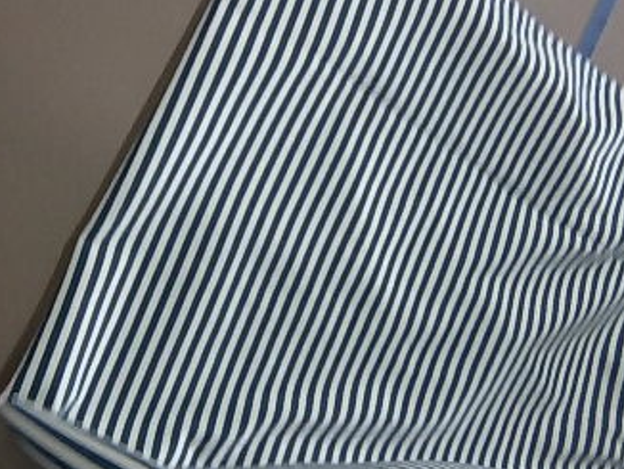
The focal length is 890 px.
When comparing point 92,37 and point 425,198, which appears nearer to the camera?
point 92,37

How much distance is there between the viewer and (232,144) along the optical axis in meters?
0.34

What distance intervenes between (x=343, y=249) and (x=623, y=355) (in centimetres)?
14.9

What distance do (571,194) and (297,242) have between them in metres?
0.13

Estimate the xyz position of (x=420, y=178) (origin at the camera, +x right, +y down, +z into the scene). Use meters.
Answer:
(0.045, -0.023, 0.375)

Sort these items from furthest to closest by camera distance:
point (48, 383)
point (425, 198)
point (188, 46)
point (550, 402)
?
1. point (550, 402)
2. point (425, 198)
3. point (188, 46)
4. point (48, 383)

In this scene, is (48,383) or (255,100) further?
(255,100)

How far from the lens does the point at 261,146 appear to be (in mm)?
340

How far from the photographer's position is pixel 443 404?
37.7 centimetres

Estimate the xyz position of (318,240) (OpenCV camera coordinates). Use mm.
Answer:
(3, 2, 353)

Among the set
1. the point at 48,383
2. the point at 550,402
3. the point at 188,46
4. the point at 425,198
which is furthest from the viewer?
the point at 550,402

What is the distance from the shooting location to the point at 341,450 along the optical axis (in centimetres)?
35.0

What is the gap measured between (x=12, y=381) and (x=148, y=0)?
0.480 ft

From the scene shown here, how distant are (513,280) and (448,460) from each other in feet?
0.27

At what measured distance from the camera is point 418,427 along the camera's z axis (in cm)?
37.1

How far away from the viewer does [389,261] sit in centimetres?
36.7

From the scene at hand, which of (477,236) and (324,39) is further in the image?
(477,236)

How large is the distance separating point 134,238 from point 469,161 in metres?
0.15

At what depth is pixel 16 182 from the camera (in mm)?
309

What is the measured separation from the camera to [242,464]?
326mm

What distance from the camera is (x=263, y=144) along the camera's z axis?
1.117 ft

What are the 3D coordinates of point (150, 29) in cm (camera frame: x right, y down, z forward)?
(-6.1, -7.7, 32.8)

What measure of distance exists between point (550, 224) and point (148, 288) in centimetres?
18.5
